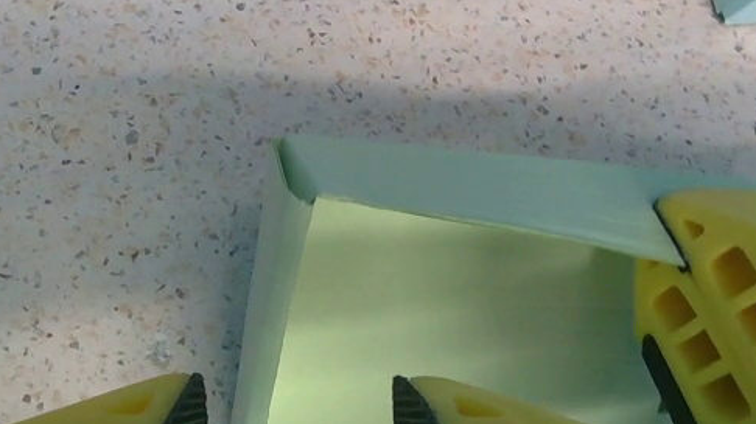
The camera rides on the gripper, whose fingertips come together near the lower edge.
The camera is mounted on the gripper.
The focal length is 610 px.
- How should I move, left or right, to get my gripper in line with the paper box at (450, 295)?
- Right.
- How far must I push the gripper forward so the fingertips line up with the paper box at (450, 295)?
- 3.5 in.
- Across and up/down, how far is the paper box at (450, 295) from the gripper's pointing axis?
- Right 1.8 in / down 1.8 in.
